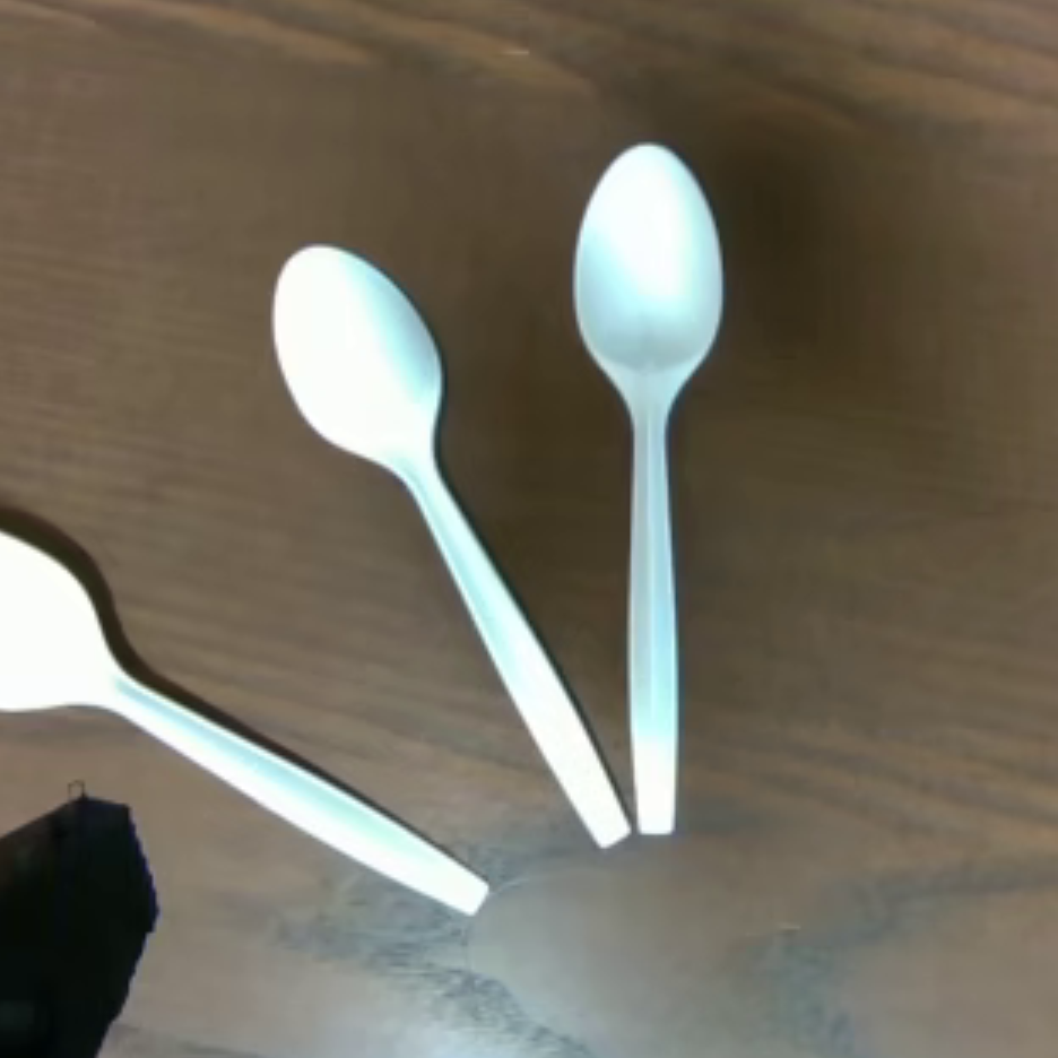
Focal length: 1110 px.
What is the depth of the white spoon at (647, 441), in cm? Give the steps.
True size ~ 17.0 cm
Opposite edges: (647, 147), (647, 832)
Size in the image = 832 - 147 = 685 px
Distance = focal length * true size / size in the image = 1110 * 17.0 / 685 = 27.5 cm
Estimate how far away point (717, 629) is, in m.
0.27
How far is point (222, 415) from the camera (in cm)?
27.7
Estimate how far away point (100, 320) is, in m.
0.28
